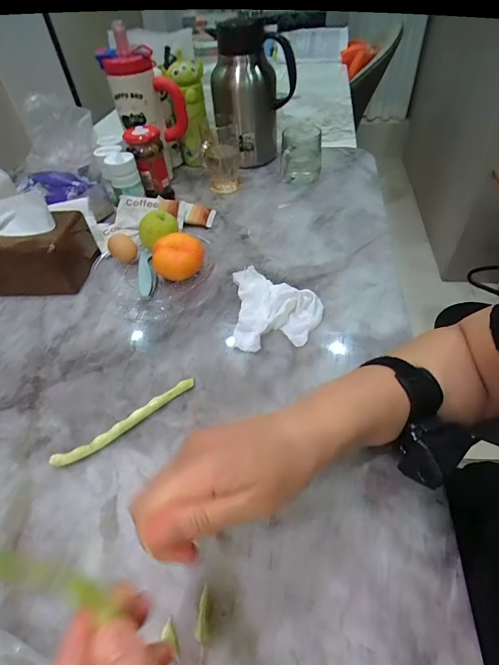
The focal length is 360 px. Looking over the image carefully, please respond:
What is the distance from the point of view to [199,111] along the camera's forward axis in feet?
2.322

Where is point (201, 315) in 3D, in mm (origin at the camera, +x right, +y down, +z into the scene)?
(-66, -23, 489)

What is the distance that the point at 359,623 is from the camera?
25.8cm

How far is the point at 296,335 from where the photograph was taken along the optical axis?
17.73 inches

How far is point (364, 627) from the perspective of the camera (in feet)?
0.841

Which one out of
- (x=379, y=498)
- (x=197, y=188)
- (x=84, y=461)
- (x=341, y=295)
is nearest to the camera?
(x=379, y=498)

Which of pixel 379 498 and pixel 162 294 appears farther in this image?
pixel 162 294

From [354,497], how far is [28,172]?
78.2cm

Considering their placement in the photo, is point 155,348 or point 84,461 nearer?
point 84,461

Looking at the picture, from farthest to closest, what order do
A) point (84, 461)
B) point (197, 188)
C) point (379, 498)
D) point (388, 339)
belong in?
point (197, 188) > point (388, 339) > point (84, 461) > point (379, 498)

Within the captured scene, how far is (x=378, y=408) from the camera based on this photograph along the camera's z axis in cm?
27.7

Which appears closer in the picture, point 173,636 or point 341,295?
point 173,636

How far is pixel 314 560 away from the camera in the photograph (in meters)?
0.285

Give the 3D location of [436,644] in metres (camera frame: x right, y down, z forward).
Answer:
(0.130, 0.217, 0.247)

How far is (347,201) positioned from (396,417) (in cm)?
51.8

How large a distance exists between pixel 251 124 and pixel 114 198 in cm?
34.3

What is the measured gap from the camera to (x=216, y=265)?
559 millimetres

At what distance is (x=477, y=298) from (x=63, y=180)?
1.786 metres

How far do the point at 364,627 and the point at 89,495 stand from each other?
0.834 ft

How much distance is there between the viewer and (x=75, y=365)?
0.447 metres

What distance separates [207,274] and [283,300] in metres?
0.144

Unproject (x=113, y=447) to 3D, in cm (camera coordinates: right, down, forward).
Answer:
(-14.0, 11.9, 36.6)

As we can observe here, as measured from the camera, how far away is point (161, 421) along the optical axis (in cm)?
38.3
